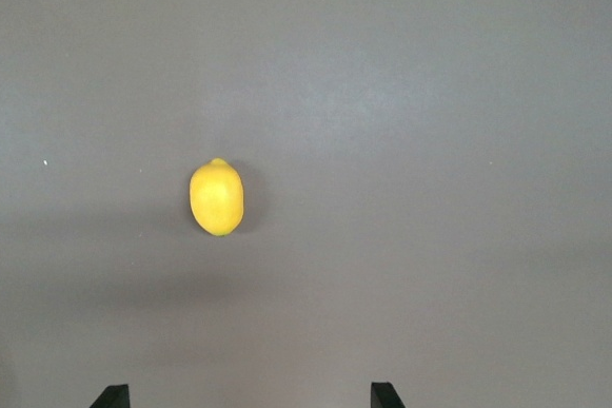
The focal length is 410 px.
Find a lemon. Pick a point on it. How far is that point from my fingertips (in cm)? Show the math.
Where the fingertips would meet: pixel (250, 390), depth ≈ 16.4 cm
Lemon: pixel (217, 193), depth ≈ 46.5 cm
Ahead = object depth - fingertip depth = 46.5 - 16.4 = 30.1 cm
Right of the fingertips ≈ -5.8 cm
Down from the fingertips ≈ -11.5 cm
Total distance = √(ahead² + right² + down²) = √(30.1² + (-5.8)² + (-11.5)²) = 32.7 cm
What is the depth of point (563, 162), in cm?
52.2
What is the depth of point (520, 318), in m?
0.571
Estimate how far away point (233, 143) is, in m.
0.508
